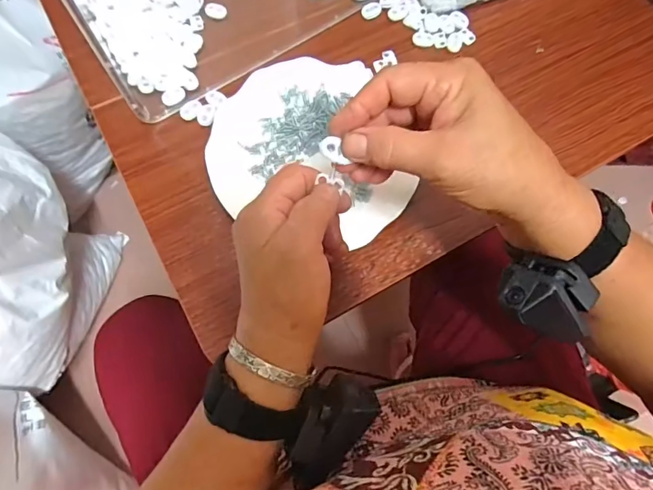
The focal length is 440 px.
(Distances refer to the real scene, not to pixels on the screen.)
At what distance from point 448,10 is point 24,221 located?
610 millimetres

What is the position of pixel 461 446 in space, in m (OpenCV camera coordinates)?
(0.069, 0.103, 0.225)

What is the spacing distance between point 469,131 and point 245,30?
31.7 cm

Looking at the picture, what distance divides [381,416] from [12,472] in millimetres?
569

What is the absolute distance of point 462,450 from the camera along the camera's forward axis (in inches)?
8.69

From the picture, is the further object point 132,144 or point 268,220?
point 132,144

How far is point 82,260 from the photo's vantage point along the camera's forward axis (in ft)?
2.65

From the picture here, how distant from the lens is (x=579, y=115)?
0.43 metres

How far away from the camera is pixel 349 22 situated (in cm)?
45.9

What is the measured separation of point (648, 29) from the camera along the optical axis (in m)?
0.46

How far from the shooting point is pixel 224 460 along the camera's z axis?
0.25 meters

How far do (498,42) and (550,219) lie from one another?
0.959 feet

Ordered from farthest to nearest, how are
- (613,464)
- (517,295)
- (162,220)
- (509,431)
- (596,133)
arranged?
(596,133) > (162,220) > (517,295) > (509,431) > (613,464)

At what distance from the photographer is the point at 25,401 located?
63.9 cm

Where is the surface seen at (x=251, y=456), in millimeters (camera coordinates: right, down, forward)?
(-42, 120, 249)

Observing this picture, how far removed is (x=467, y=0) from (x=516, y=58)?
81mm

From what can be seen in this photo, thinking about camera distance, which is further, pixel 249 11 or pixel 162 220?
pixel 249 11

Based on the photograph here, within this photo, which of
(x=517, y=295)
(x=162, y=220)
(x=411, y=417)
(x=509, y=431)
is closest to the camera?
(x=509, y=431)

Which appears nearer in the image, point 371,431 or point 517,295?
point 517,295

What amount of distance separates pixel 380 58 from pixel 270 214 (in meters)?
0.28

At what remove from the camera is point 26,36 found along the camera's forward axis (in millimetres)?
594

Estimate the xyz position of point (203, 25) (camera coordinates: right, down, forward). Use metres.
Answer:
(-0.125, -0.223, 0.448)

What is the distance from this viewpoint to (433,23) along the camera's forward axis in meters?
0.46
